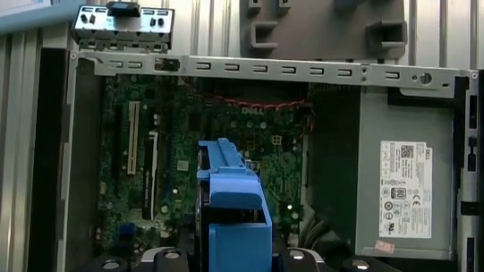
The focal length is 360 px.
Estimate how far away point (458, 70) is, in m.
0.28
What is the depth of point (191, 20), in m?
0.45
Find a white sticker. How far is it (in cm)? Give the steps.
Location: (405, 210)
Endpoints: (405, 142), (405, 237)
Size in pixels = 237 − 142 = 95 px
True size ≈ 7.6 cm
Depth = focal length × true size ÷ size in pixels = 360 × 7.6 ÷ 95 = 28.8 cm
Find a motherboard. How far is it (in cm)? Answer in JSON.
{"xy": [157, 117], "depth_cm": 36.6}
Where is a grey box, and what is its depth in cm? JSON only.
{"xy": [357, 117], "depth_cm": 29.4}
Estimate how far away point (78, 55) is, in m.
0.28
